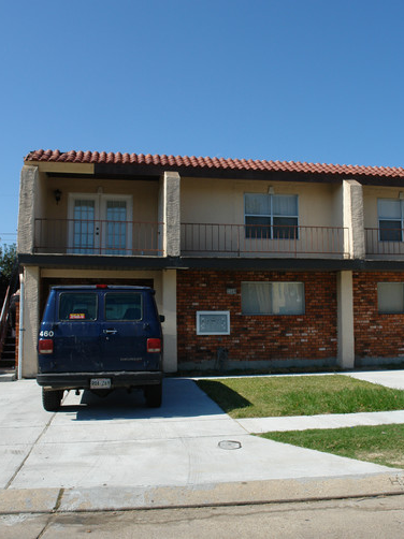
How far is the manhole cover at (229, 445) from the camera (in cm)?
681.6
